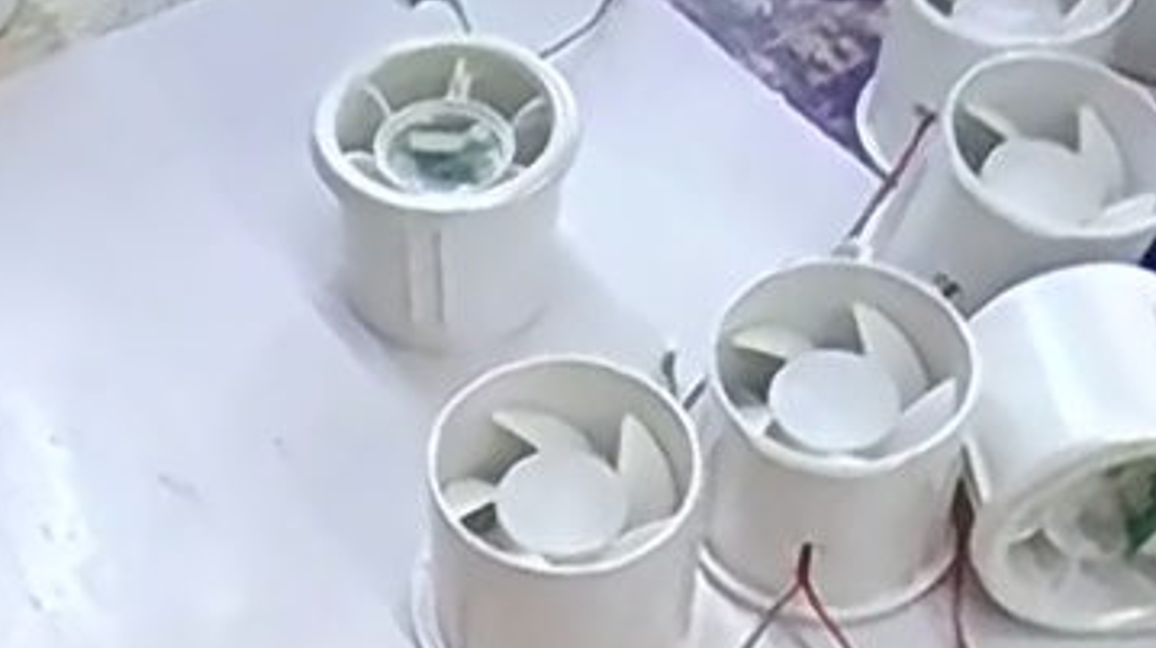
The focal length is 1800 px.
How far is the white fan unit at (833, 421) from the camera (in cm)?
35.8
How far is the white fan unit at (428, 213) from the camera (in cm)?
41.0
